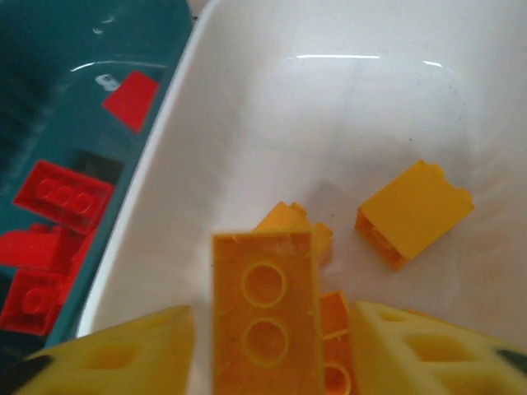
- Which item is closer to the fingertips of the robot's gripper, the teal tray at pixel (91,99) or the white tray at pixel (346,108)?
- the white tray
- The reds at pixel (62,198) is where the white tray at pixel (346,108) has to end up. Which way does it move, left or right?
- left
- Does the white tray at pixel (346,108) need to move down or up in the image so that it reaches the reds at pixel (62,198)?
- down
